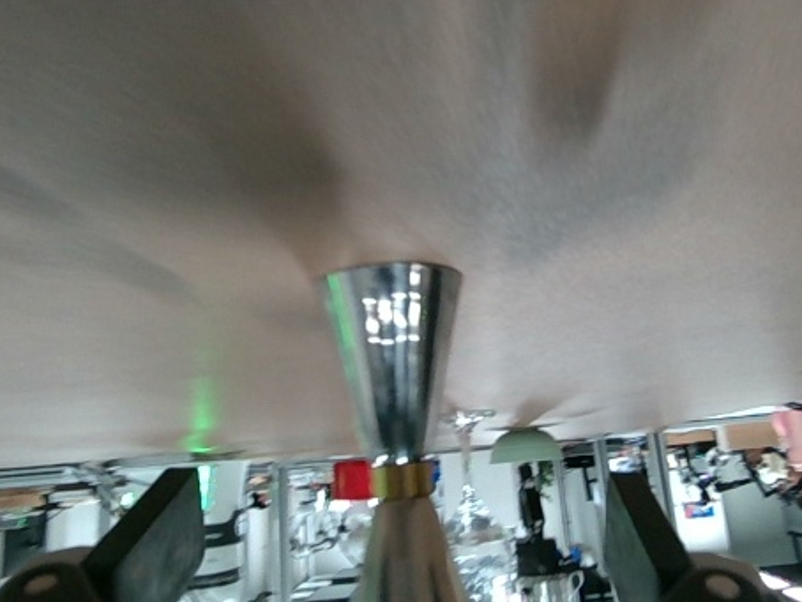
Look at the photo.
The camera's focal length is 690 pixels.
Is the shiny metal cup at [393, 309] inside 3.8 centimetres of the manipulator's finger tips?
No.

